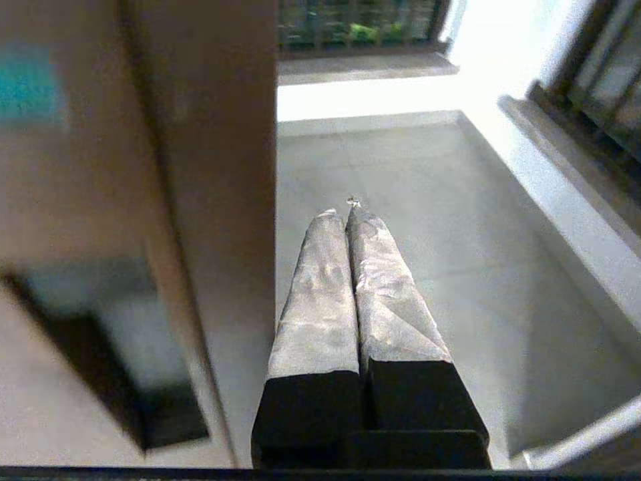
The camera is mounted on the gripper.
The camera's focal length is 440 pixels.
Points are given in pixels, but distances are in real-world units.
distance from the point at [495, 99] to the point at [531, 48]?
about 0.23m

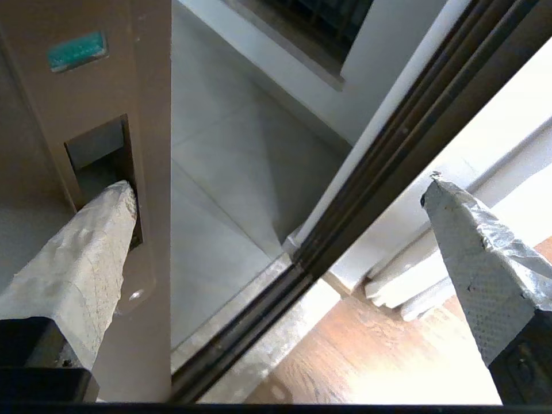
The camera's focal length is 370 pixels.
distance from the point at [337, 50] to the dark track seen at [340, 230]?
about 0.76m

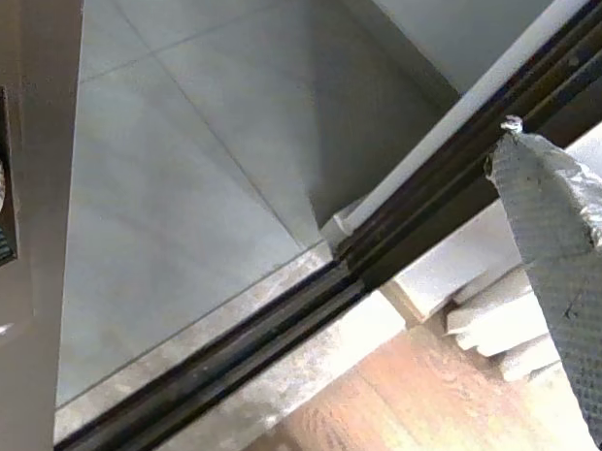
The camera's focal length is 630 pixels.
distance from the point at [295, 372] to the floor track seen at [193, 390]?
about 0.19m

